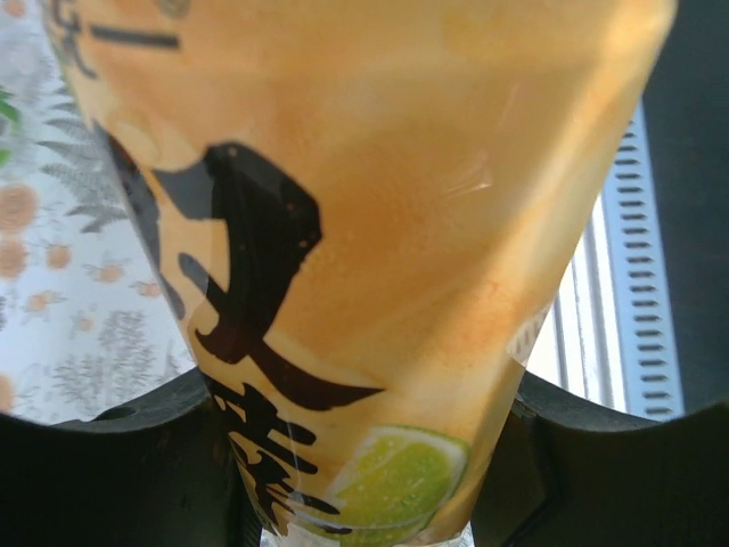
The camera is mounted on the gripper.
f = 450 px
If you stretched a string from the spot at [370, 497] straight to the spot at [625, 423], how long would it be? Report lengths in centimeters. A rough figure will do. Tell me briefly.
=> My estimate is 4 centimeters.
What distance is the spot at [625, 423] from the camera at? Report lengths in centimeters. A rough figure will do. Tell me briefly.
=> Depth: 7 centimeters.
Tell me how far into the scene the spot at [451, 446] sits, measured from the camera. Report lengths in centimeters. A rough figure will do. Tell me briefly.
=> The depth is 7 centimeters.
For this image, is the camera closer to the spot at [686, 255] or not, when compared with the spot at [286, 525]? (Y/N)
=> N
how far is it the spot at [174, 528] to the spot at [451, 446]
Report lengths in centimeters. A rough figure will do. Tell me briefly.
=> About 5 centimeters apart.
